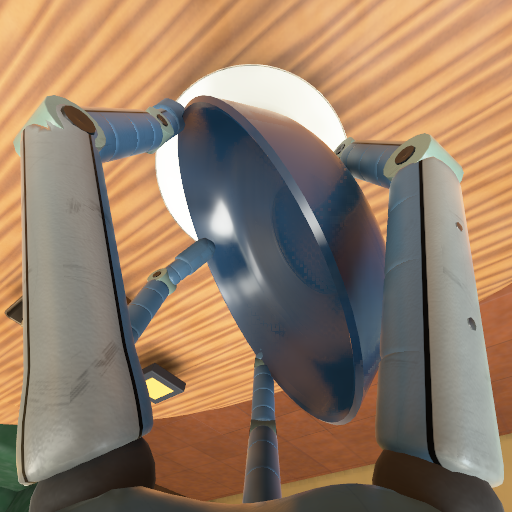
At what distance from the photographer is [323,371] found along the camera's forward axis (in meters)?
0.151

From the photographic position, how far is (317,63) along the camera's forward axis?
230 millimetres

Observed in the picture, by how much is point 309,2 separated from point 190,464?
3.480 m

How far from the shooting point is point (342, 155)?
109 mm

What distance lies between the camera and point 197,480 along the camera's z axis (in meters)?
2.949

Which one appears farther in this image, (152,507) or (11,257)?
(11,257)

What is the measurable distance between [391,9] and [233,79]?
13.7 cm

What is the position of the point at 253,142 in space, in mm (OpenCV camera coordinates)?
(-1, -62, 145)

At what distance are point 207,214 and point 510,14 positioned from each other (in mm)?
285

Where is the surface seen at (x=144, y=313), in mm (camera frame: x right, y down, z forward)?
(-56, 29, 134)

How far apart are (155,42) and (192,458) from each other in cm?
328.1

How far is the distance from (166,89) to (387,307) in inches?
10.80

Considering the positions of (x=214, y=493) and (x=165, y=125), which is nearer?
(x=165, y=125)

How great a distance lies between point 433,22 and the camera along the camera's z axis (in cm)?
21.3

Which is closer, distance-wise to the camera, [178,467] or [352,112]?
[352,112]

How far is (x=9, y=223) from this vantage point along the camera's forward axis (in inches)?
12.84

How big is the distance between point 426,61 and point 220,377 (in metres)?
0.519

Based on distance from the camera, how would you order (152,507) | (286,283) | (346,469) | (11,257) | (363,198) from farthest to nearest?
1. (346,469)
2. (11,257)
3. (286,283)
4. (363,198)
5. (152,507)

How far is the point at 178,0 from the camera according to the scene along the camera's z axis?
21.0 cm

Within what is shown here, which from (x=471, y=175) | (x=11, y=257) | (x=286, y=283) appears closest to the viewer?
(x=286, y=283)

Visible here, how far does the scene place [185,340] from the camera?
0.439 m

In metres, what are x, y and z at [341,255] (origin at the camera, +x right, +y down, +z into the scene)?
(0.022, 0.000, 0.070)

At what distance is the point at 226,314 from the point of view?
0.402 metres
